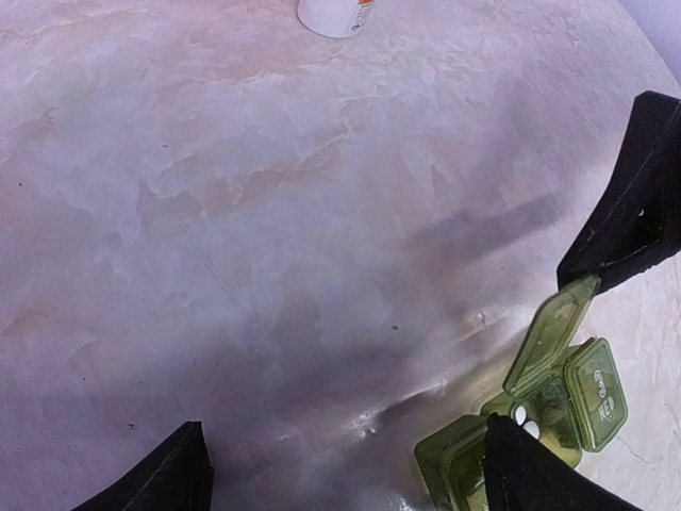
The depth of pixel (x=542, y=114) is 184 mm.
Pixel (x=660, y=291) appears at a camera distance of 181 mm.
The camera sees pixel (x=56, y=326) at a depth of 92 mm.
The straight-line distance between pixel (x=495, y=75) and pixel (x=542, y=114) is 35 mm.
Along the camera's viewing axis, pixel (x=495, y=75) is 181 mm out.
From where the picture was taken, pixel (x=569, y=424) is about 102 mm away.
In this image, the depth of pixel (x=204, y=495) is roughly 88 mm.
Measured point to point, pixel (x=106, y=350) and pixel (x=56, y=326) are 19 mm apart.
